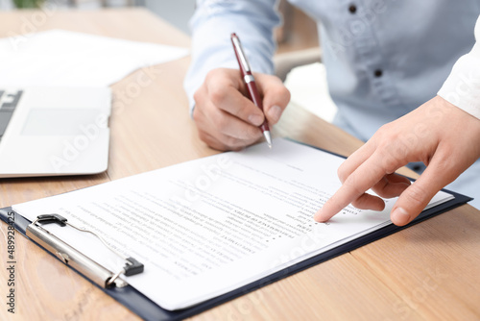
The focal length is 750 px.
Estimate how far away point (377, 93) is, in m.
0.90
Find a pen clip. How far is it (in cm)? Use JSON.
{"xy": [240, 53], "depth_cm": 79.1}
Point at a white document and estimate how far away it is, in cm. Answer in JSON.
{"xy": [212, 220], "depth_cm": 60.3}
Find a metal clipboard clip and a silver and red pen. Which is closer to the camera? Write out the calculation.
Metal clipboard clip: pixel (78, 256), depth ≈ 55.0 cm
Silver and red pen: pixel (250, 84), depth ≈ 75.3 cm
Depths: 55.0 < 75.3
Answer: metal clipboard clip
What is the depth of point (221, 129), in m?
0.73
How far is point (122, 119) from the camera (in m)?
0.83
